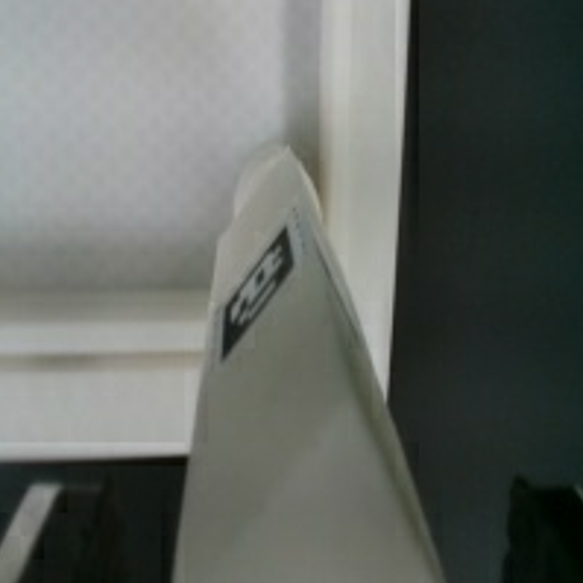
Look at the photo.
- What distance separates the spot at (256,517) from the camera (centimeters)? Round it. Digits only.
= 7
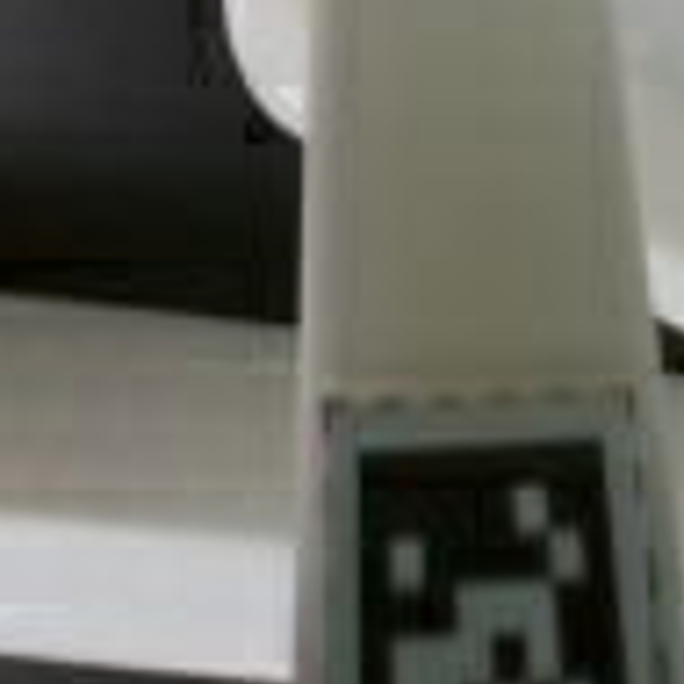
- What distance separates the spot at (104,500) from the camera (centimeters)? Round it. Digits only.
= 19
